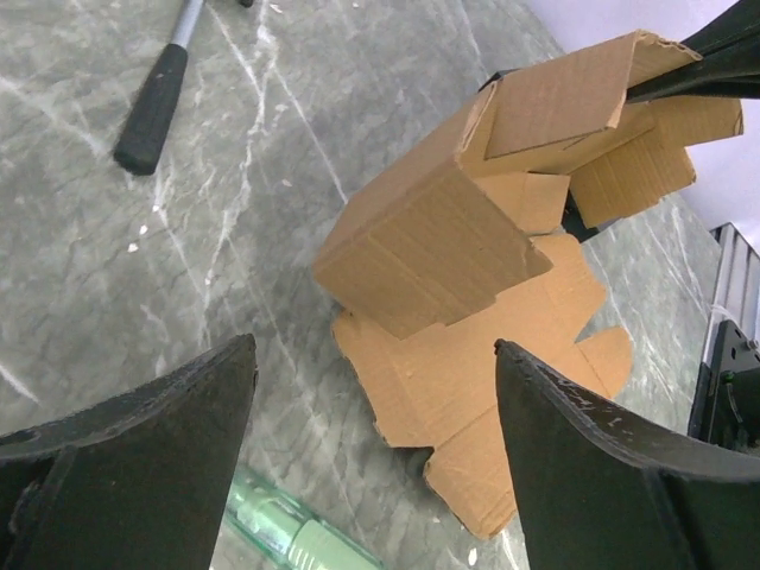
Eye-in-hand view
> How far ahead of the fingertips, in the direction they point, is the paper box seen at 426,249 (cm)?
4.5
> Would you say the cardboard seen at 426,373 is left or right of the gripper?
right
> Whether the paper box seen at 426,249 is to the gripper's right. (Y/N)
Y
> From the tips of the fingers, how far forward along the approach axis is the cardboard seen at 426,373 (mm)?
50
